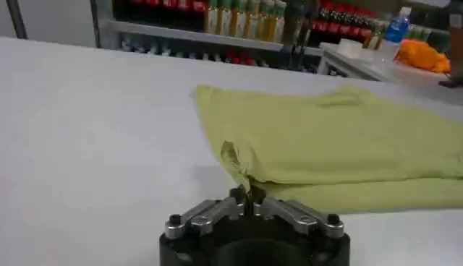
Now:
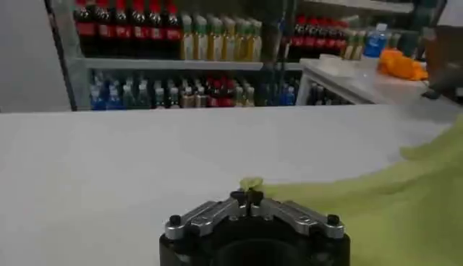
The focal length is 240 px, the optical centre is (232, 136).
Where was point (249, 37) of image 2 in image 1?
[273, 16]
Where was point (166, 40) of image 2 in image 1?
[191, 10]
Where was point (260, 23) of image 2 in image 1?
[284, 3]
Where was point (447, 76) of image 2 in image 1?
out of view
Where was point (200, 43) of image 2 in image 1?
[224, 17]
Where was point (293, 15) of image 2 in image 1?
[318, 0]
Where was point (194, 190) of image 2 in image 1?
[196, 109]
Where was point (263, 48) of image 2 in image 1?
[285, 31]
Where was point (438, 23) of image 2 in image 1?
out of view
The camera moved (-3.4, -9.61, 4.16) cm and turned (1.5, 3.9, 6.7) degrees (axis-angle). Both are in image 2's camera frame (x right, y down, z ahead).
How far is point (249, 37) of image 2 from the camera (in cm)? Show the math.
In image 1: (273, 16)
Lens distortion: small
Without the rotation = (273, 16) rotated by (-1.5, -3.9, -6.7) degrees = (242, 22)
Disparity in y = 22 - 37 = -15 px
Pixels from centre = 22 - 136 = -114 px
Depth = (focal length × move down - pixels from centre × move ahead) / disparity = (240 × (-9.61) - (-114) × 4.16) / (-15) = (-2306.4 - (-474.24)) / (-15) = -1832.16 / (-15) = 122.1 cm
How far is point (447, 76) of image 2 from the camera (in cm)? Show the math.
In image 1: out of view, so can't triangulate
Estimated depth ≈ 82.5 cm
